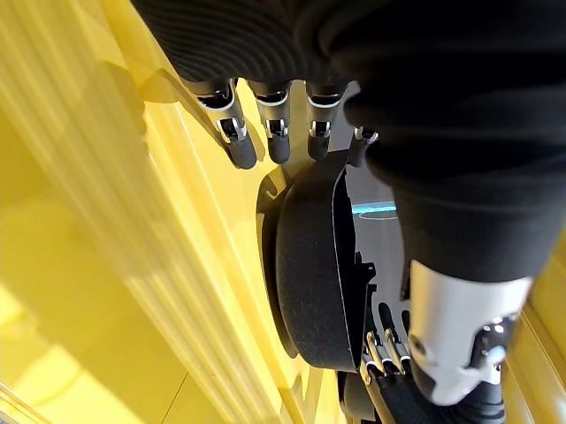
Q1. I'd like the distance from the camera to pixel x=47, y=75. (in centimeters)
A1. 9.5 cm

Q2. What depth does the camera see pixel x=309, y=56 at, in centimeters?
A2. 6.9 cm

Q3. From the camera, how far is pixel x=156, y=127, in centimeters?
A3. 11.3 cm

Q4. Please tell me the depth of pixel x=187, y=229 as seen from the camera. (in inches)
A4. 5.2 in

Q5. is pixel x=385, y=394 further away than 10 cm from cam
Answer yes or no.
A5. yes

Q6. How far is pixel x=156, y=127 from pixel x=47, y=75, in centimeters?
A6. 3.6 cm

